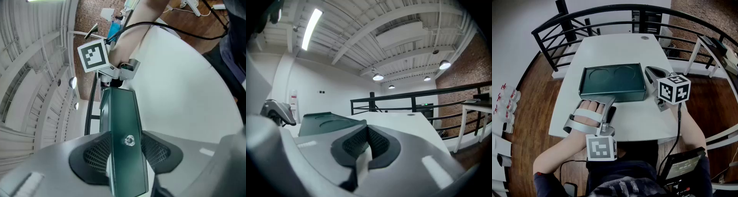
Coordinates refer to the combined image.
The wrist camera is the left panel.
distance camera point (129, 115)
14.6 centimeters
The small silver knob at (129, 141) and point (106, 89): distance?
12.8 centimeters
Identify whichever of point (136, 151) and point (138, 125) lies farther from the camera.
point (138, 125)
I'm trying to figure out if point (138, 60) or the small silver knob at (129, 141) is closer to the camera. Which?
the small silver knob at (129, 141)
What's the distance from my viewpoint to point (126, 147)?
11.0 centimeters
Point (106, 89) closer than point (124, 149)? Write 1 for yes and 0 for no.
0
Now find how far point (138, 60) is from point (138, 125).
18.1 centimeters
